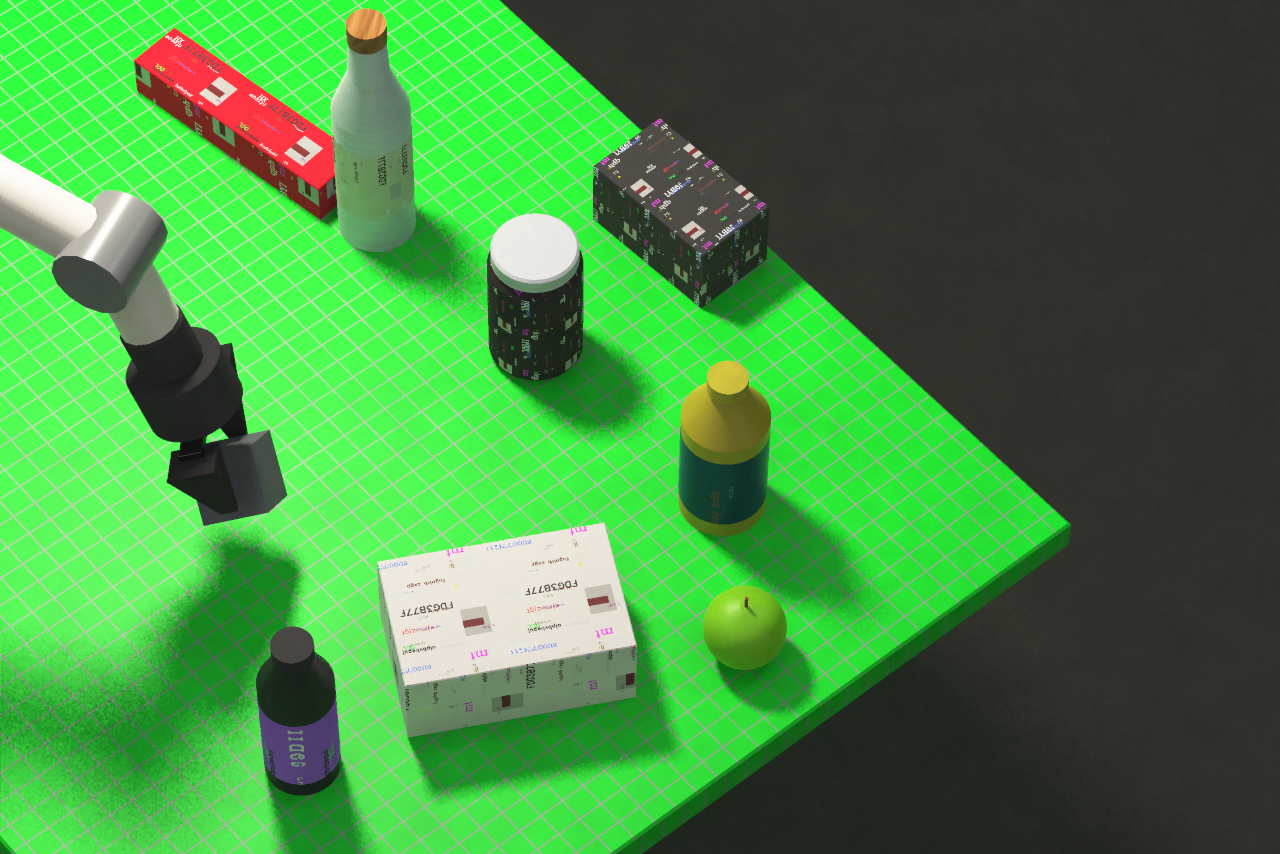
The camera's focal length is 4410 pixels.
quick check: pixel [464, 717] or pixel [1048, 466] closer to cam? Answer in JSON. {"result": "pixel [464, 717]"}
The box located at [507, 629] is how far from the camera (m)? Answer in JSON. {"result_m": 3.11}
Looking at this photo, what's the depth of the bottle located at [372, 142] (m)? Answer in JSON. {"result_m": 3.29}
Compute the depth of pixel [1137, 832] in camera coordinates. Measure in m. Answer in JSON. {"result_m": 3.81}
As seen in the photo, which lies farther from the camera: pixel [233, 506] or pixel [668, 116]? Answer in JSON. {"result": "pixel [668, 116]"}
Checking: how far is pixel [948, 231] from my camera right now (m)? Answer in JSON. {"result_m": 4.20}
